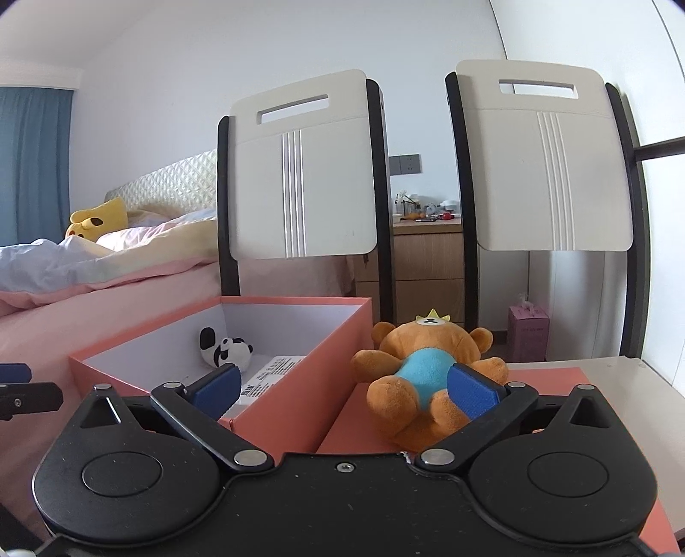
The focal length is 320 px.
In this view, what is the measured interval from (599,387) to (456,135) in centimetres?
43.3

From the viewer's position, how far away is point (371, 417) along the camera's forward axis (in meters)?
0.24

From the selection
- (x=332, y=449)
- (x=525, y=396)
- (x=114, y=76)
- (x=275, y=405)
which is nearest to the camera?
(x=525, y=396)

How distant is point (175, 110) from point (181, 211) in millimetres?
680

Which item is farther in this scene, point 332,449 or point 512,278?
point 512,278

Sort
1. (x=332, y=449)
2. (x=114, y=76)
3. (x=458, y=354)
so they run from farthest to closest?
(x=114, y=76), (x=458, y=354), (x=332, y=449)

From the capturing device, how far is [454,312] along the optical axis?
0.97m

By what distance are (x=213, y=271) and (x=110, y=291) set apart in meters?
0.23

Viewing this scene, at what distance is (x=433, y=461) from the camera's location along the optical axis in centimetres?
5.4

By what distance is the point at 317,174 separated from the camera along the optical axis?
51.8 cm

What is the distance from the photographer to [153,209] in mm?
1604

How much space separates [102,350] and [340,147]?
18.94 inches

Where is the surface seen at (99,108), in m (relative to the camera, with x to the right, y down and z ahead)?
(-2.035, -1.471, 1.712)

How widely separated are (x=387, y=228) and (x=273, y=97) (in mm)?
344

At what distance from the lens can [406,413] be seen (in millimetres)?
227

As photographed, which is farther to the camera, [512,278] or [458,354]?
[512,278]

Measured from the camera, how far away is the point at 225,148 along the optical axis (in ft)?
1.86

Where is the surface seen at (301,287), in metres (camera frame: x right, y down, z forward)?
(-0.129, 0.001, 0.900)

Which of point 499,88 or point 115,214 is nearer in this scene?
point 499,88

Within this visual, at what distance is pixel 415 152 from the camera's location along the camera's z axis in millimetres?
1268

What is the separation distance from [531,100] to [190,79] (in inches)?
74.50

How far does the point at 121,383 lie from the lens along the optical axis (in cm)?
21.1

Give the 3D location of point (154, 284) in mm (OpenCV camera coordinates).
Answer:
(-346, -5, 500)
